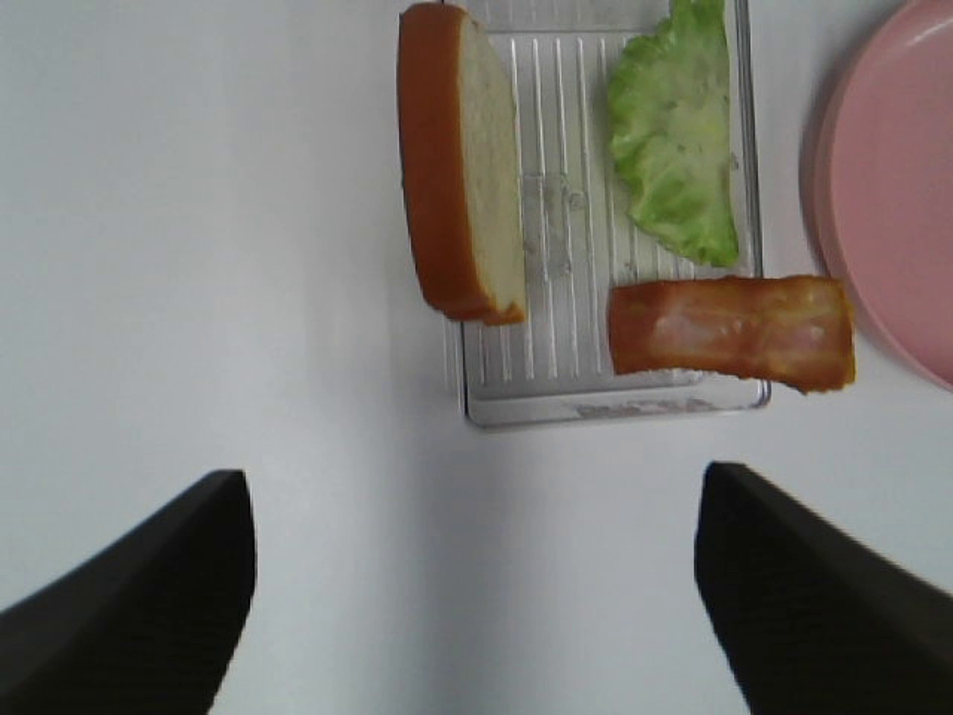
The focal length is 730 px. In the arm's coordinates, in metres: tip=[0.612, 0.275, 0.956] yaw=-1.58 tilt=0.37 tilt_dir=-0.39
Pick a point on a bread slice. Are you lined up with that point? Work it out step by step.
Bread slice: pixel (454, 93)
Going straight down, the gripper lands at: (396, 380)
Gap right in the image: about 0.009 m
Gap up in the image: about 0.098 m
Image right, in the arm's axes = (cos(yaw), sin(yaw)) = (cos(-1.58), sin(-1.58)) = (-0.009, -1.000)
Image up, in the arm's axes = (-sin(yaw), cos(yaw)) = (1.000, -0.009)
Move = gap right * image right + gap up * image up = 0.009 * (-0.009, -1.000) + 0.098 * (1.000, -0.009) = (0.098, -0.010) m
New position = tip + move = (0.612, 0.275) + (0.098, -0.010) = (0.710, 0.265) m
Distance to move = sqrt(0.098^2 + (-0.010)^2) = 0.099 m
Lined up (within 0.02 m)? 0.099 >= 0.02, so no
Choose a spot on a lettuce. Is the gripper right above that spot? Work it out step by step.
Lettuce: pixel (670, 148)
Going straight down, the gripper lands at: (396, 380)
Gap right in the image: about 0.110 m
Gap up in the image: about 0.102 m
Image right, in the arm's axes = (cos(yaw), sin(yaw)) = (cos(-1.58), sin(-1.58)) = (-0.009, -1.000)
Image up, in the arm's axes = (-sin(yaw), cos(yaw)) = (1.000, -0.009)
Move = gap right * image right + gap up * image up = 0.110 * (-0.009, -1.000) + 0.102 * (1.000, -0.009) = (0.101, -0.111) m
New position = tip + move = (0.612, 0.275) + (0.101, -0.111) = (0.713, 0.164) m
Distance to move = sqrt(0.101^2 + (-0.111)^2) = 0.150 m
Lined up (within 0.02 m)? 0.150 >= 0.02, so no
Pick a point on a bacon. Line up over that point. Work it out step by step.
Bacon: pixel (769, 328)
Going straight down, the gripper lands at: (396, 380)
Gap right in the image: about 0.151 m
Gap up in the image: about 0.027 m
Image right, in the arm's axes = (cos(yaw), sin(yaw)) = (cos(-1.58), sin(-1.58)) = (-0.009, -1.000)
Image up, in the arm's axes = (-sin(yaw), cos(yaw)) = (1.000, -0.009)
Move = gap right * image right + gap up * image up = 0.151 * (-0.009, -1.000) + 0.027 * (1.000, -0.009) = (0.026, -0.151) m
New position = tip + move = (0.612, 0.275) + (0.026, -0.151) = (0.638, 0.124) m
Distance to move = sqrt(0.026^2 + (-0.151)^2) = 0.153 m
Lined up already (within 0.02 m)? 0.153 >= 0.02, so no
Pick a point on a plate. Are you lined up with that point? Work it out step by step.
Plate: pixel (885, 145)
Going straight down, the gripper lands at: (396, 380)
Gap right in the image: about 0.243 m
Gap up in the image: about 0.119 m
Image right, in the arm's axes = (cos(yaw), sin(yaw)) = (cos(-1.58), sin(-1.58)) = (-0.009, -1.000)
Image up, in the arm's axes = (-sin(yaw), cos(yaw)) = (1.000, -0.009)
Move = gap right * image right + gap up * image up = 0.243 * (-0.009, -1.000) + 0.119 * (1.000, -0.009) = (0.117, -0.244) m
New position = tip + move = (0.612, 0.275) + (0.117, -0.244) = (0.729, 0.031) m
Distance to move = sqrt(0.117^2 + (-0.244)^2) = 0.271 m
Lined up (within 0.02 m)? 0.271 >= 0.02, so no
